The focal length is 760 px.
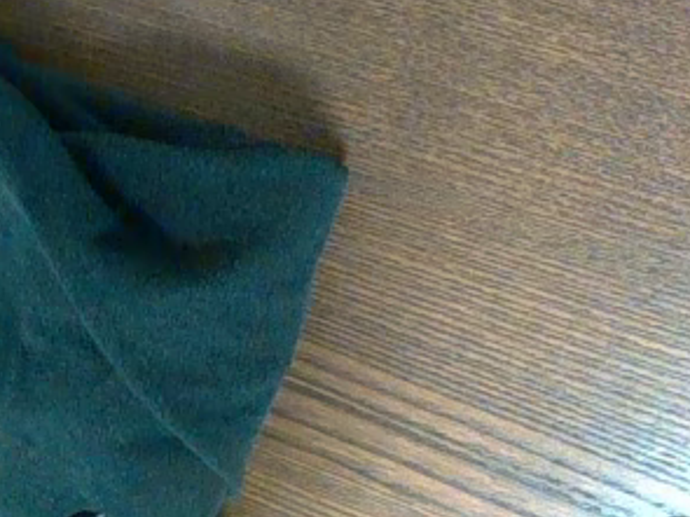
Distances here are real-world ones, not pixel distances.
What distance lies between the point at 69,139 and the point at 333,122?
8.3 cm

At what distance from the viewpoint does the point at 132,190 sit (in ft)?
0.776

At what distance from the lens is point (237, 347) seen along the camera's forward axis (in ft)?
0.759

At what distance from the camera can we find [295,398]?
24.9cm

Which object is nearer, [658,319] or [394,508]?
[658,319]

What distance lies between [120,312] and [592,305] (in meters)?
0.140

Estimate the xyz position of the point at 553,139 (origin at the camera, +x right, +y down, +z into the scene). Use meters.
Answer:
(0.059, -0.034, 0.212)

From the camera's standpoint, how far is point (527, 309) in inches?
8.73

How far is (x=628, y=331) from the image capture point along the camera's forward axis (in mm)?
214

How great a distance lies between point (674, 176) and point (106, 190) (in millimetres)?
167

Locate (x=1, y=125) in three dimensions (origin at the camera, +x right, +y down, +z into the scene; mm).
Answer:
(-104, -40, 235)

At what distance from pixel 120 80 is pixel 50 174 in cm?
3.9

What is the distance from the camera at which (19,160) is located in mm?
234

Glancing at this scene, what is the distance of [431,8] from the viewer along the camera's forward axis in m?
0.217

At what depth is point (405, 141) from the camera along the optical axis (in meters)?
0.225

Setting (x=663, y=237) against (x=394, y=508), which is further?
(x=394, y=508)

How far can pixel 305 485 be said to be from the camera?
0.253m

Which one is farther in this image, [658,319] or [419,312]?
[419,312]

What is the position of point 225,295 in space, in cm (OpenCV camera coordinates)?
(-3.5, 1.1, 22.6)

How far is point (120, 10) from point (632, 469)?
21.3cm
